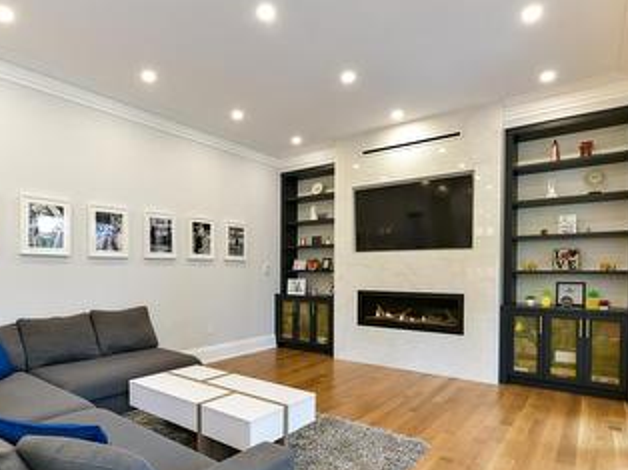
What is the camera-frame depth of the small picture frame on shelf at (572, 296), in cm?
440.2
